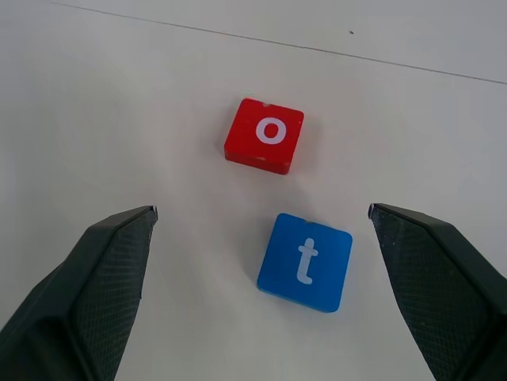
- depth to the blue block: 13.2 centimetres
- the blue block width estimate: 3.4 centimetres
